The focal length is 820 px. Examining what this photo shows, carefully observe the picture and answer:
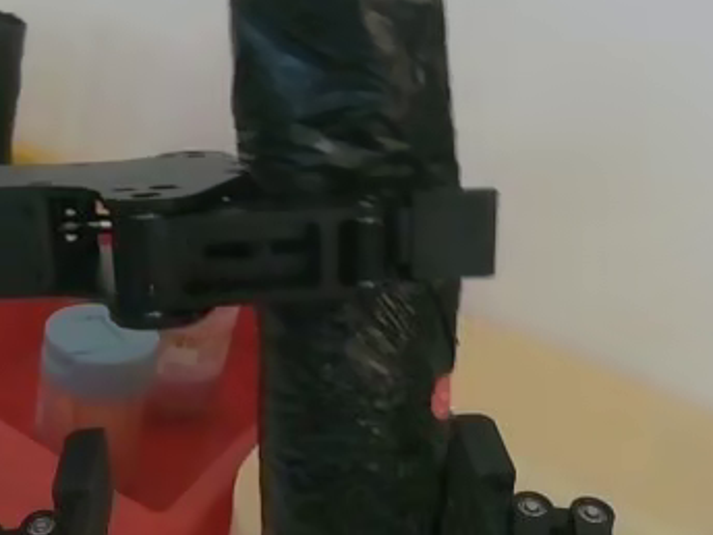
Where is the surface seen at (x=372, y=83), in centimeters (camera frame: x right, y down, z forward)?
(0.3, -3.4, 15.3)

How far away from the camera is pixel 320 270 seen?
15.1 centimetres

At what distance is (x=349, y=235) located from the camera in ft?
0.496

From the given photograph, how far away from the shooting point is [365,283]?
0.505ft

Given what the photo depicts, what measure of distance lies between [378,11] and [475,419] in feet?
0.283

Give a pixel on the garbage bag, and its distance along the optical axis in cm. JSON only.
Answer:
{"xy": [345, 67], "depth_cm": 15.2}

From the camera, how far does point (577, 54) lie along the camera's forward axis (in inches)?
16.62

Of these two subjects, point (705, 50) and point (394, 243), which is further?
point (705, 50)

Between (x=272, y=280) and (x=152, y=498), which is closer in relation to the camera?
(x=272, y=280)

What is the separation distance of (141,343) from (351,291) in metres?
0.206

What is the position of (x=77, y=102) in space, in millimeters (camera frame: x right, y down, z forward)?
(-189, -112, 534)

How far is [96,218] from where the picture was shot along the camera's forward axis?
167 mm

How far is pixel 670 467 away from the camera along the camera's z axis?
444 mm

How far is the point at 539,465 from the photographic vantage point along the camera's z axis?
46.3 centimetres

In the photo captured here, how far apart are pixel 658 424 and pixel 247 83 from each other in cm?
35.2

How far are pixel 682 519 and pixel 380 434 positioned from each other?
13.54 inches

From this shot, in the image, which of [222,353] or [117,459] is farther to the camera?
[222,353]

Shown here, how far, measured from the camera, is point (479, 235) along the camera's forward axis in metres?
0.163
